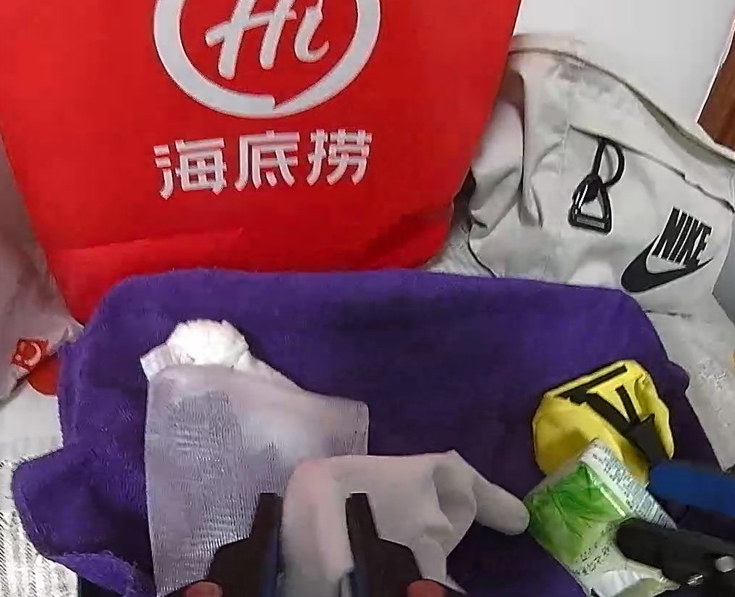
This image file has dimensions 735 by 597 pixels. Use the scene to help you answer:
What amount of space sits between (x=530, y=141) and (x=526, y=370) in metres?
0.142

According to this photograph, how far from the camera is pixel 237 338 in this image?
19.0 cm

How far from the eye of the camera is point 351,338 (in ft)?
0.745

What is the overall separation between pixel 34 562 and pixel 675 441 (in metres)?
0.358

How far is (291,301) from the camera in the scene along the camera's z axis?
0.704 feet

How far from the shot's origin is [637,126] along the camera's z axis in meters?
0.250

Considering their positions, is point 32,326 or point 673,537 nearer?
point 673,537

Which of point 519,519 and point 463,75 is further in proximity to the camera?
point 463,75

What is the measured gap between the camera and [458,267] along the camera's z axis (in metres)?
0.318

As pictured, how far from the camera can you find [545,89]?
24.3cm

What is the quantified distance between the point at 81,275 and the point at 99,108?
9.3 centimetres

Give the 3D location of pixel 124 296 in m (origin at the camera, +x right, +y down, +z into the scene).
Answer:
(-0.112, -0.005, 0.187)

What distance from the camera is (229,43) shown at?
0.474 feet

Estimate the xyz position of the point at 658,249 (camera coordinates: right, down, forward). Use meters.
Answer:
(0.216, -0.048, 0.281)

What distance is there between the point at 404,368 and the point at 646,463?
14.9 cm

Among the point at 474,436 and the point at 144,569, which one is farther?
the point at 474,436

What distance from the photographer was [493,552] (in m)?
0.168
